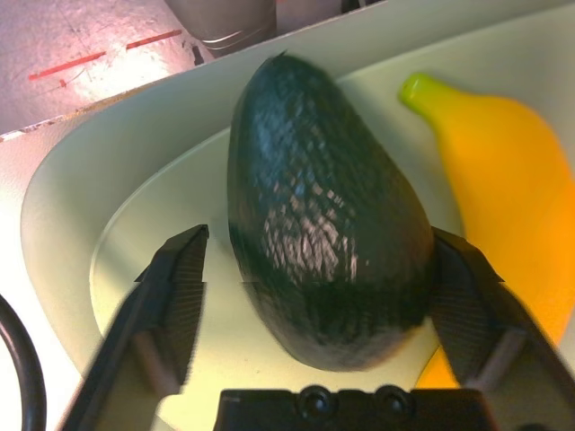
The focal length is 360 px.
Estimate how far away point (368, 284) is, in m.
0.092
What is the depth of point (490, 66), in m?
0.125
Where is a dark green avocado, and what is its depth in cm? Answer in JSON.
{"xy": [324, 251], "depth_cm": 9.1}
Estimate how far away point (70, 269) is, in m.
0.150
